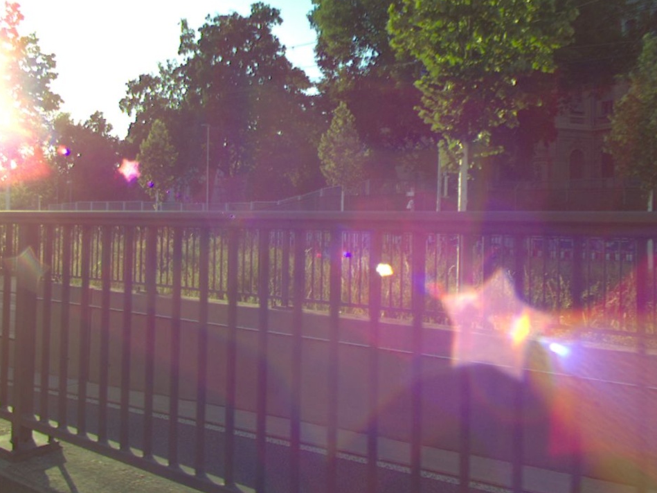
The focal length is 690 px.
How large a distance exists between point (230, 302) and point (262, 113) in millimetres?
49847

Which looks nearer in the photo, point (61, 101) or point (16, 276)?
point (16, 276)

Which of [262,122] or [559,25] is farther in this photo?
[262,122]

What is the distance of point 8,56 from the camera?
14125 millimetres

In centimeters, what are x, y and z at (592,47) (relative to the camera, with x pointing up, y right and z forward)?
(977, 1299, 3707)

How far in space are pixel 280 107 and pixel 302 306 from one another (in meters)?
51.4

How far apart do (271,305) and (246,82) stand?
50927 millimetres

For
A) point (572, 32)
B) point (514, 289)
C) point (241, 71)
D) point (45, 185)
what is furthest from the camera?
point (241, 71)

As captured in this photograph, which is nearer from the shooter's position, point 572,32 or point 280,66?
point 572,32

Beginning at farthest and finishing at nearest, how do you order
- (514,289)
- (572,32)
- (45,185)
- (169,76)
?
(169,76)
(45,185)
(514,289)
(572,32)

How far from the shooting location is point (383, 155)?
177 ft

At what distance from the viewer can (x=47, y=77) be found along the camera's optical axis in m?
14.6

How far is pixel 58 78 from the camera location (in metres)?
15.4

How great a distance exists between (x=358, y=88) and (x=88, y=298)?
31.4 metres

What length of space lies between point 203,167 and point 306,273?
45299 millimetres

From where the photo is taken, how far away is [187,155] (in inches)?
2309

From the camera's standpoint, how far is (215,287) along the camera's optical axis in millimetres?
11008

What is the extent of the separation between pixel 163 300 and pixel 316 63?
36.8 meters

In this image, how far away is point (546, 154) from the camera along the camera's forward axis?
205ft

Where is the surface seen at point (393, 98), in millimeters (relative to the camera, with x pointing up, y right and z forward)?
(8169, 3589, 40114)

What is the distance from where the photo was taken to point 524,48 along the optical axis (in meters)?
8.83

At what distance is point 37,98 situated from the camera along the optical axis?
47.1 feet

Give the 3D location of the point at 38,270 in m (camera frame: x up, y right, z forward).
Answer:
(-0.52, -6.04, 13.73)
